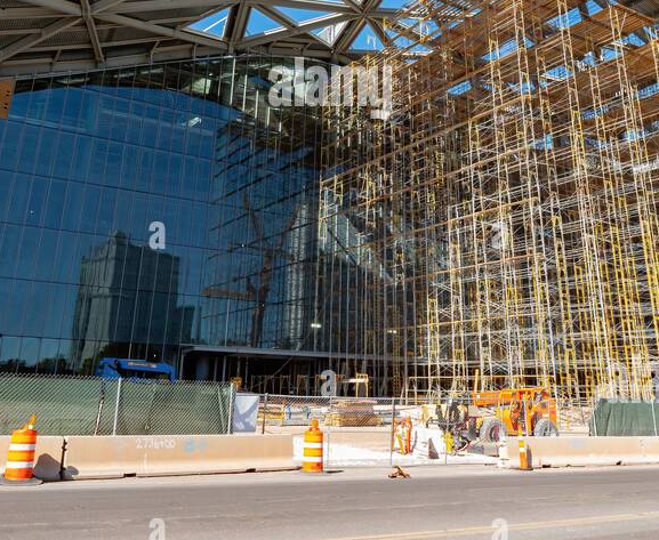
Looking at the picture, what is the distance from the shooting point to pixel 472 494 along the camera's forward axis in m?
12.8

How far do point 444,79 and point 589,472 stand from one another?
23.3 meters

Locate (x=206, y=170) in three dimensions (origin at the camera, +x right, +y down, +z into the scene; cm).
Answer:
(-661, -543, 4064)

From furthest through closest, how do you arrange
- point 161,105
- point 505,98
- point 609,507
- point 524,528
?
1. point 161,105
2. point 505,98
3. point 609,507
4. point 524,528

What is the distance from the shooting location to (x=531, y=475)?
56.0ft

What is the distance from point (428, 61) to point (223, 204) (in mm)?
13262

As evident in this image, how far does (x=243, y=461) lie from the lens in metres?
16.4

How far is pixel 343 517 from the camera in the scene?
975 centimetres

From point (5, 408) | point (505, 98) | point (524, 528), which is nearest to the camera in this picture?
point (524, 528)

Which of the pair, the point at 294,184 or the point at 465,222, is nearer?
the point at 465,222

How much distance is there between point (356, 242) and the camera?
42108mm

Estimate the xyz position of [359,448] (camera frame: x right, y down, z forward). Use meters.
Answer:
(0.89, 5.17, 24.13)

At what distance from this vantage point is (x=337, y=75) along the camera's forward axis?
43.4 m

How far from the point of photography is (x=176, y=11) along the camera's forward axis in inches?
1401

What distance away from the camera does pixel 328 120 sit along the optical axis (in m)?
43.6

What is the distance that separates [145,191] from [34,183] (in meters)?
5.36

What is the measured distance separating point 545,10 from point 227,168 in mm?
18528

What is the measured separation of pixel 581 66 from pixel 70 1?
23.0 m

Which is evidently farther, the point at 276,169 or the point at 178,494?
the point at 276,169

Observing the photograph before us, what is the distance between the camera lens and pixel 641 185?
3485 cm

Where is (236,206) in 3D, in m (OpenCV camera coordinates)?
(-4.98, -3.57, 41.18)

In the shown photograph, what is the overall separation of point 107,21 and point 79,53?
3889mm
